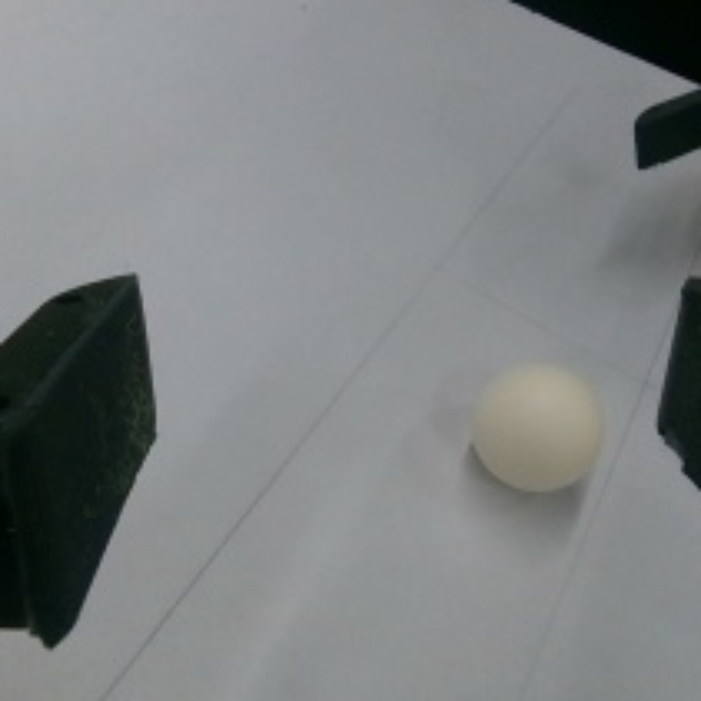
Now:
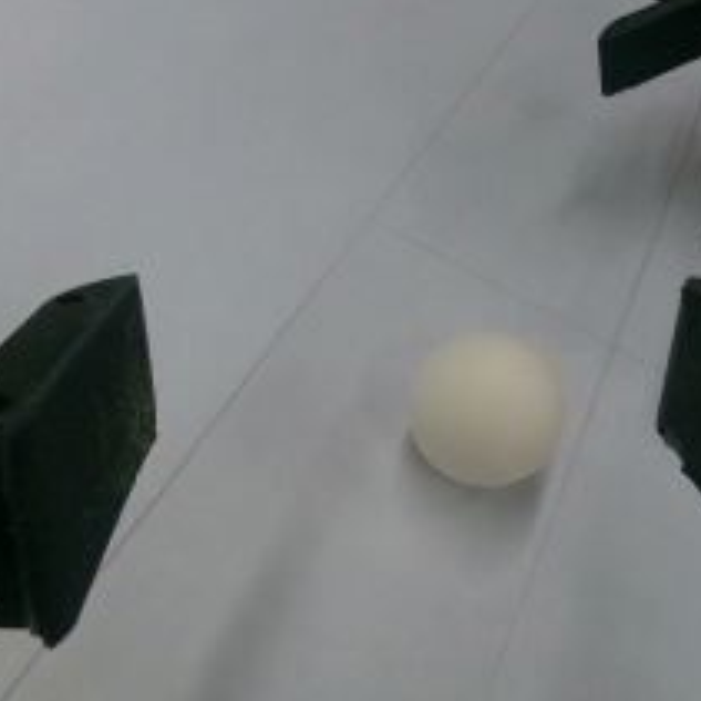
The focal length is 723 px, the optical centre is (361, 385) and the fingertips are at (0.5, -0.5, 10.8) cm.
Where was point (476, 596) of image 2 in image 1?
[525, 582]
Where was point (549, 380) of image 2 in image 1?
[591, 403]
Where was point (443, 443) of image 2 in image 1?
[499, 451]
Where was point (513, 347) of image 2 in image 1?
[560, 375]
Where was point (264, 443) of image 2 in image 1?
[347, 452]
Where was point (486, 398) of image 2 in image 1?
[538, 414]
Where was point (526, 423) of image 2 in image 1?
[571, 436]
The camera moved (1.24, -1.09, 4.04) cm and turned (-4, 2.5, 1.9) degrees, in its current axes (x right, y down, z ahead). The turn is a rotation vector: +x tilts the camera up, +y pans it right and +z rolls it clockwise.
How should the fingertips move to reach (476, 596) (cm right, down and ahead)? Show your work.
Same point in image 1: (525, 582)
Lens distortion: small
With the camera's turn undone = (525, 582) rotated by (4, -2.5, -1.9) degrees = (495, 522)
Disparity in y = 522 − 596 = -74 px
Pixels from centre = 522 − 385 = 137 px
Depth = (focal length × move down − pixels from centre × move ahead) / disparity = (723 × (-1.09) − 137 × 4.04) / (-74) = (-788.07 − 553.48) / (-74) = -1341.55 / (-74) = 18.1 cm
Right of the camera = (x − centre x) × depth / focal length = (476 − 361) × 18.1 / 723 = 2.9 cm
Down from the camera = (y − centre y) × depth / focal length = (596 − 385) × 18.1 / 723 = 5.3 cm
From the fingertips = (right, down, depth) − fingertips = (2.9, 5.3, 18.1) − (0.5, -0.5, 10.8) = (2.4, 5.8, 7.3) cm
Between the fingers? no
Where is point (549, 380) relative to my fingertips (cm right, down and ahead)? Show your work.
Same point in image 1: (591, 403)
Lens distortion: small
With the camera's turn undone = (591, 403) rotated by (4, -2.5, -1.9) degrees = (557, 346)
Disparity in y = 346 − 380 = -34 px
Pixels from centre = 346 − 385 = -39 px
Depth = (focal length × move down − pixels from centre × move ahead) / disparity = (723 × (-1.09) − (-39) × 4.04) / (-34) = (-788.07 − (-157.56)) / (-34) = -630.51 / (-34) = 18.5 cm
Right of the camera = (x − centre x) × depth / focal length = (549 − 361) × 18.5 / 723 = 4.8 cm
Down from the camera = (y − centre y) × depth / focal length = (380 − 385) × 18.5 / 723 = -0.1 cm
From the fingertips = (right, down, depth) − fingertips = (4.8, -0.1, 18.5) − (0.5, -0.5, 10.8) = (4.3, 0.4, 7.7) cm
Between the fingers? no
